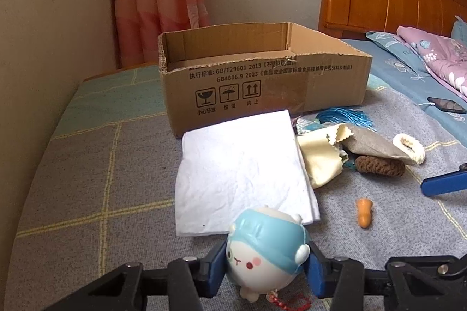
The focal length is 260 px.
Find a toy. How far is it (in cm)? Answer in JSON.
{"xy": [268, 249], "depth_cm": 12.2}
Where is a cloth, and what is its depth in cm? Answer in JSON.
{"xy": [238, 165], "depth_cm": 20.2}
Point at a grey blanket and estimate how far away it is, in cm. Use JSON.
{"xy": [78, 230], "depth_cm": 18.0}
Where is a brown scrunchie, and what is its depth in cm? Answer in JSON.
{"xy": [374, 165], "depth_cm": 22.0}
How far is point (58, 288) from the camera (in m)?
0.140
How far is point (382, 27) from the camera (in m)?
1.135
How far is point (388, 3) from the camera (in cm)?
105.8
